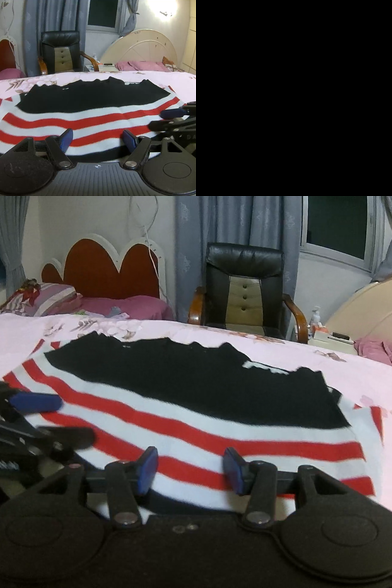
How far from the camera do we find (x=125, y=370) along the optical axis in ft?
0.855

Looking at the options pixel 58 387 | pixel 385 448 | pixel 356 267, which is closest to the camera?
pixel 385 448

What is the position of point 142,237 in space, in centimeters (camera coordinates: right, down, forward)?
(-38.8, -114.4, 134.3)

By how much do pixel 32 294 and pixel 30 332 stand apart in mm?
1290

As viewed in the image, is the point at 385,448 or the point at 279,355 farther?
the point at 279,355

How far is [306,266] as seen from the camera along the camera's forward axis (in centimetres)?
121.4

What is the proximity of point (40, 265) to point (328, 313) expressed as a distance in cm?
263.9

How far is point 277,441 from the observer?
0.181 metres

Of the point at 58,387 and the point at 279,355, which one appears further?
the point at 279,355

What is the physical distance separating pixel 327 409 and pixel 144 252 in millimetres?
1655

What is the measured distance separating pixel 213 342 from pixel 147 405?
165 mm

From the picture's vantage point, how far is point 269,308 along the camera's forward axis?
47.27 inches

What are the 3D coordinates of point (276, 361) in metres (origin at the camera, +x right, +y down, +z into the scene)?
(0.110, -0.042, 0.293)

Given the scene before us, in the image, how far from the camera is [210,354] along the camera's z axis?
30.1cm

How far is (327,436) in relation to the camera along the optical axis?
17.7 centimetres

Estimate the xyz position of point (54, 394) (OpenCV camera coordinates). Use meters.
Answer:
(-0.151, 0.001, 0.207)

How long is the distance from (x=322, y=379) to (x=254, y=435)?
0.426 feet

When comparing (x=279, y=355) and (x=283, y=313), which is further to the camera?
(x=283, y=313)

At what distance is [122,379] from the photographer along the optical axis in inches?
9.54

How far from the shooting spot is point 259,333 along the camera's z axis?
3.894ft

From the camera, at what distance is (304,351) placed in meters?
0.320

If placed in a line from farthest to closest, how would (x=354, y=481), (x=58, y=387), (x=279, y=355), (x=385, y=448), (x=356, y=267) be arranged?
1. (x=356, y=267)
2. (x=279, y=355)
3. (x=58, y=387)
4. (x=385, y=448)
5. (x=354, y=481)

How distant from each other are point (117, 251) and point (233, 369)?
171.2 cm
